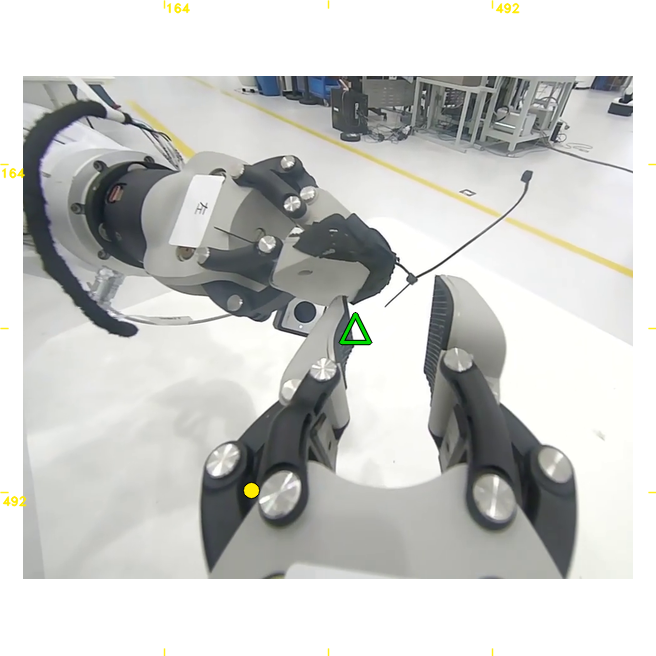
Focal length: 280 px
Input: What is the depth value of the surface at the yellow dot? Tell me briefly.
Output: Somewhere near 8 cm.
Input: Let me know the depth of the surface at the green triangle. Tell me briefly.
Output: The depth is 40 cm.
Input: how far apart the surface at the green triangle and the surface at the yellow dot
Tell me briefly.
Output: approx 33 cm
